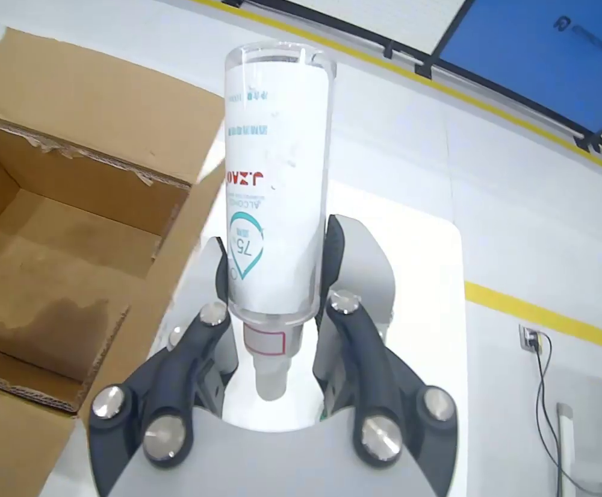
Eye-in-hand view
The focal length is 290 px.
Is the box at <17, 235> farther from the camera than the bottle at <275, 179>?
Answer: yep
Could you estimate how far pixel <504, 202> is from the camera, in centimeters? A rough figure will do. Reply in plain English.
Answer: The distance from the camera to pixel <504, 202> is 163 cm.
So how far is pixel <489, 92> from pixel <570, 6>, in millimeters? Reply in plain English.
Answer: In the real scene, pixel <489, 92> and pixel <570, 6> are separated by 700 mm, point to point.
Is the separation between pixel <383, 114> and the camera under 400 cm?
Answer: yep
